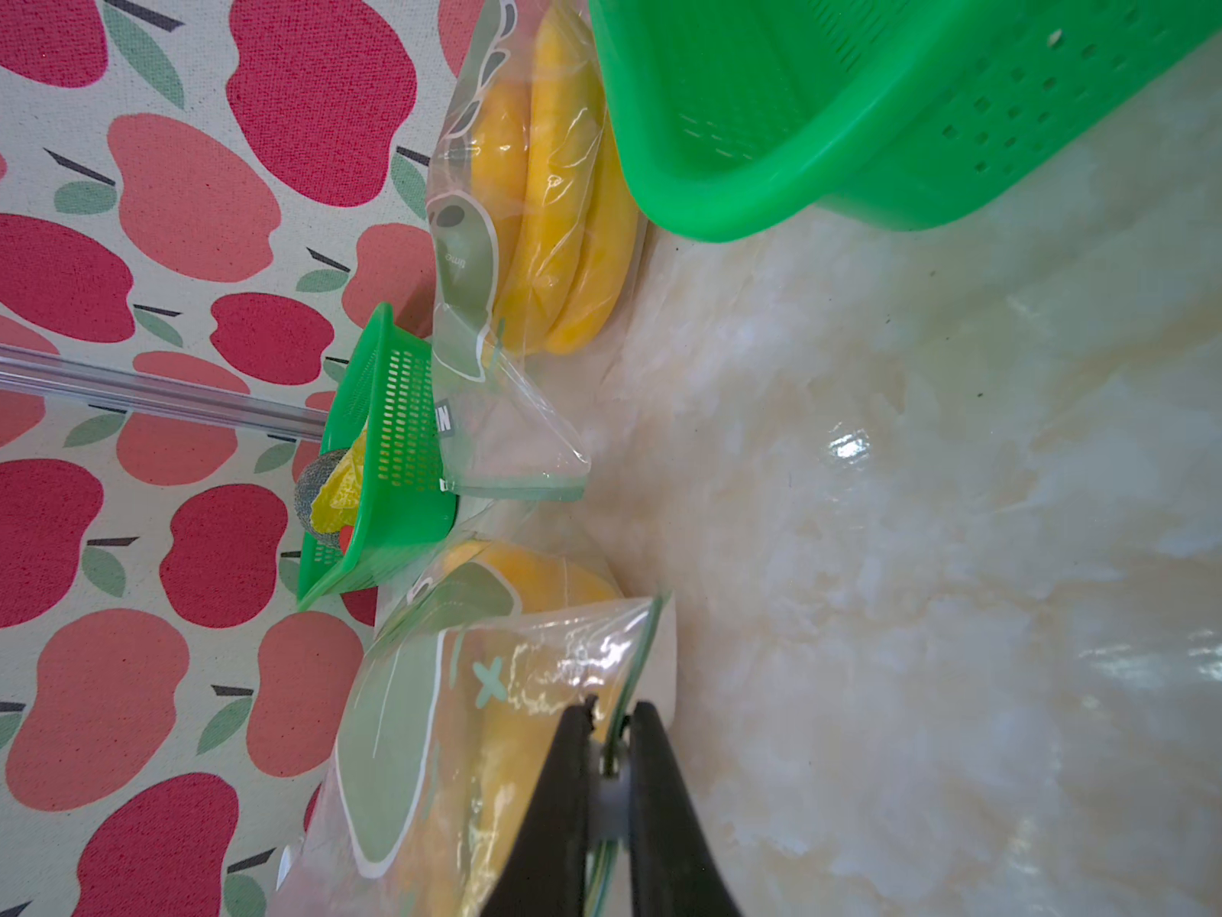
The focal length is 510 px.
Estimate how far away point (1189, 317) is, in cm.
12.5
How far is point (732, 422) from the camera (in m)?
0.238
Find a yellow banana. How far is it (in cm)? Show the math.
Location: (566, 74)
Edges: (527, 174), (590, 184)
Apparent size = √((590 − 527)² + (184 − 174)²) = 64 px
True size ≈ 3.4 cm
Distance = focal length × true size / apparent size = 510 × 3.4 / 64 = 27.1 cm
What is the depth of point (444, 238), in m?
0.258
